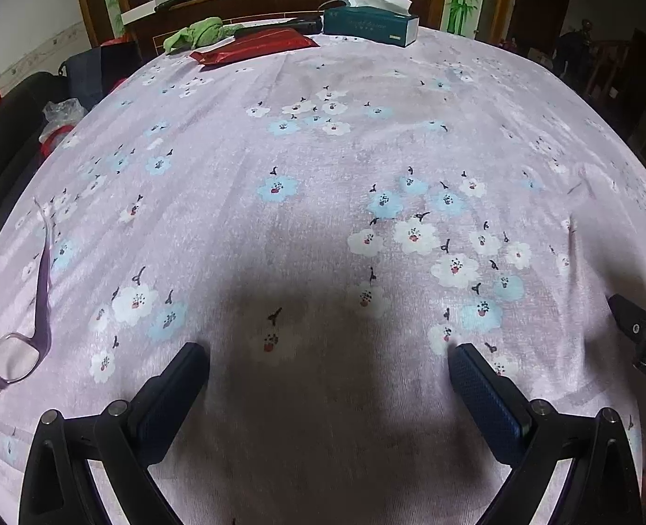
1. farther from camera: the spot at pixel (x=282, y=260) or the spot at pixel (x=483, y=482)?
The spot at pixel (x=282, y=260).
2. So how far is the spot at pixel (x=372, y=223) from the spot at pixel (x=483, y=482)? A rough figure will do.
14 cm.
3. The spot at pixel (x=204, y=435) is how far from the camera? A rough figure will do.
9 cm.
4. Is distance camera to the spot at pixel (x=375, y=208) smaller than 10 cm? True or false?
False.
